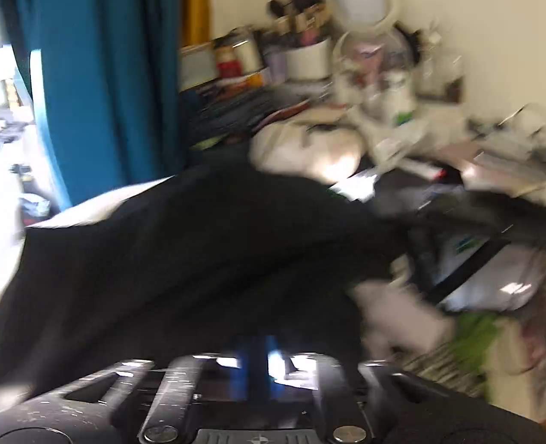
Seen from the camera, which is farther off, the cluttered desk at pixel (400, 107) or the spot at pixel (185, 266)?
cluttered desk
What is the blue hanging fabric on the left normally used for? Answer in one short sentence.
It is a curtain, normally used to cover a window and block light.
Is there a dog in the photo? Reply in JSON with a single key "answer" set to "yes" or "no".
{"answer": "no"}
camera to the point at (341, 92) longer than camera to the point at (491, 162)?
Yep.
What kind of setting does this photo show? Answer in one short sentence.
It shows a cluttered indoor room with many belongings piled together.
Work out how far the teal curtain at pixel (100, 86) is from the camera's viewpoint. (in centimetres)
42.4
